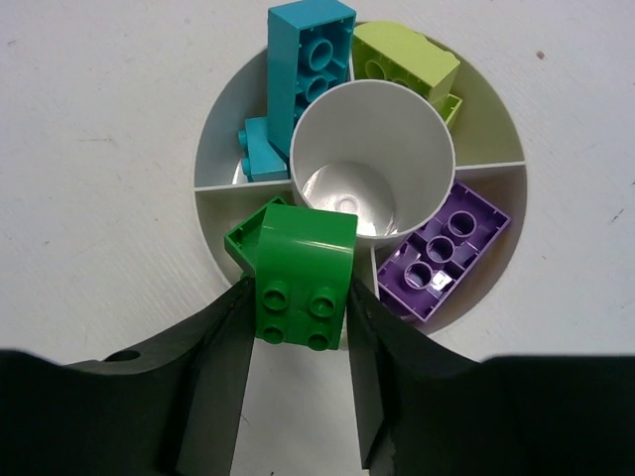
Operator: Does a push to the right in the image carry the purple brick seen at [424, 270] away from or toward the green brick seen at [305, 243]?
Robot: Away from.
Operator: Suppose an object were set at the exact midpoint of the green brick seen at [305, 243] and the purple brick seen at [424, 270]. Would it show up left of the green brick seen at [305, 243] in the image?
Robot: No.
